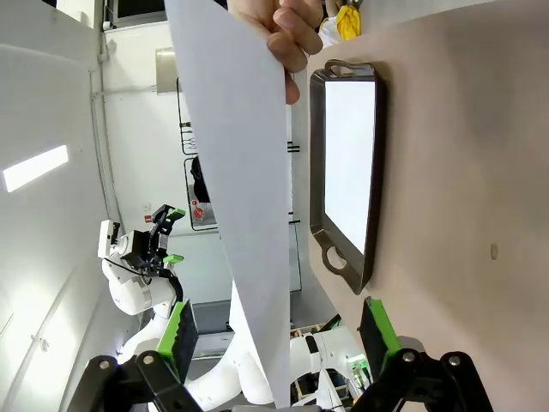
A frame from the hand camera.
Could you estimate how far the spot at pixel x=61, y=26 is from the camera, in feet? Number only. 7.1
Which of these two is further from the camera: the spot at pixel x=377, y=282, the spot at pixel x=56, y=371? spot at pixel x=56, y=371
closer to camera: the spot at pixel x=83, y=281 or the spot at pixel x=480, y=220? spot at pixel x=480, y=220
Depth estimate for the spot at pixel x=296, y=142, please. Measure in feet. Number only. 13.4
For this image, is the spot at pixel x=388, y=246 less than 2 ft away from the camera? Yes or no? Yes.
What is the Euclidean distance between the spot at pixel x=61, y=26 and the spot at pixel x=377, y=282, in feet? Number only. 11.7
